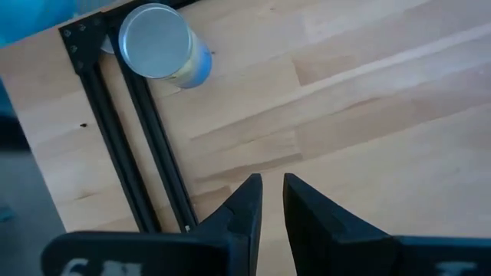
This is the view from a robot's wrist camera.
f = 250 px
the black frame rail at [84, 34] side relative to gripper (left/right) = left
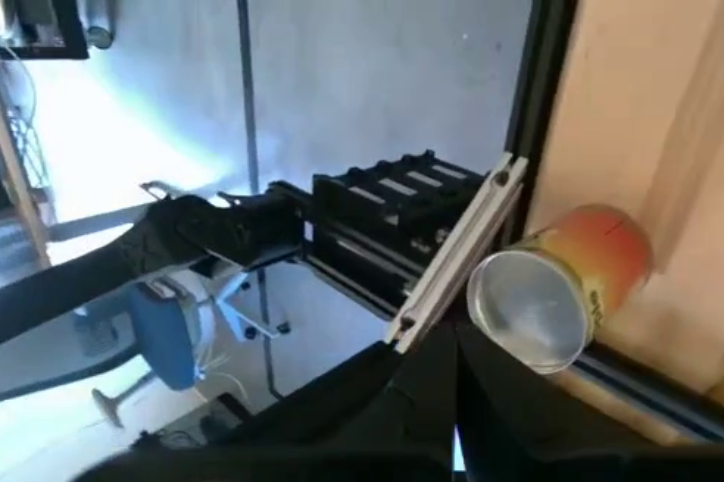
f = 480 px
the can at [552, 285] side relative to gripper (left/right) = right
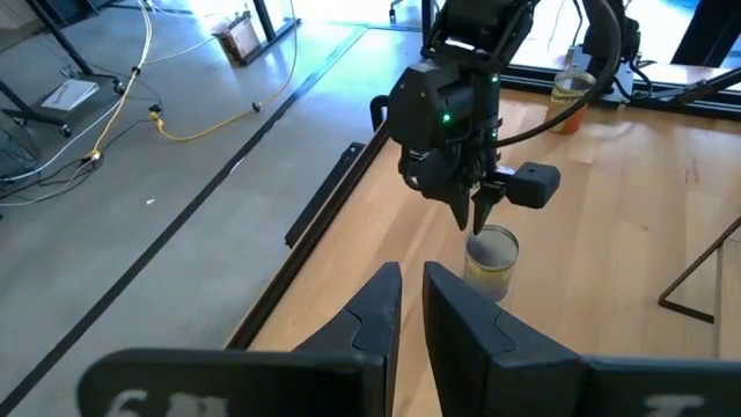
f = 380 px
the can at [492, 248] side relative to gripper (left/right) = right
